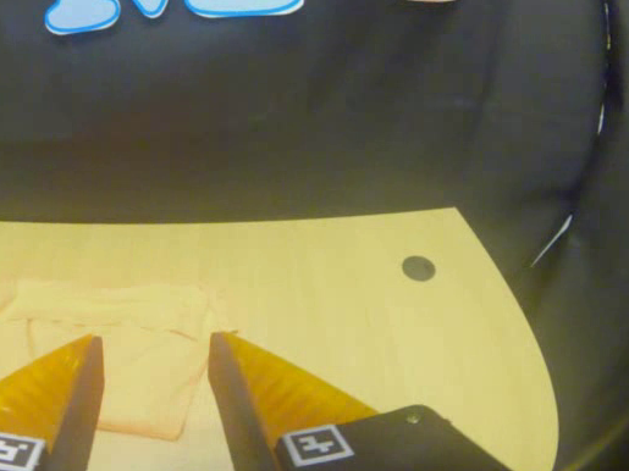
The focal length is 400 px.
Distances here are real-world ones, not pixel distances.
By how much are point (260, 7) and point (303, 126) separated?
212mm

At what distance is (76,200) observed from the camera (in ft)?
1.97

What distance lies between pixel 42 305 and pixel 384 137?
60.3 cm

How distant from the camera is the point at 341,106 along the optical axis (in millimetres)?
570

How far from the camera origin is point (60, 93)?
45.6cm

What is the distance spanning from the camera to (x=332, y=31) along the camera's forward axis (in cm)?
48.4

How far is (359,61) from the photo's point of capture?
0.52m

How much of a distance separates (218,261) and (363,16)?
0.47m

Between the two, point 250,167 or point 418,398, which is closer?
point 418,398

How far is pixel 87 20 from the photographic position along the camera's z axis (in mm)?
386

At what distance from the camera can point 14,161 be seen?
0.52 metres

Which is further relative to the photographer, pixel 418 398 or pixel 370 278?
pixel 370 278

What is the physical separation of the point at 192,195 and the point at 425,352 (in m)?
0.47

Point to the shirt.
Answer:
(114, 332)

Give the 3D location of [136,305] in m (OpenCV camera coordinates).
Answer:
(-0.240, 0.119, 0.504)

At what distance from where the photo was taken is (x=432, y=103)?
1.902ft

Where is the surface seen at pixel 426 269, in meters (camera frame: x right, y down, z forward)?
(0.192, 0.067, 0.641)
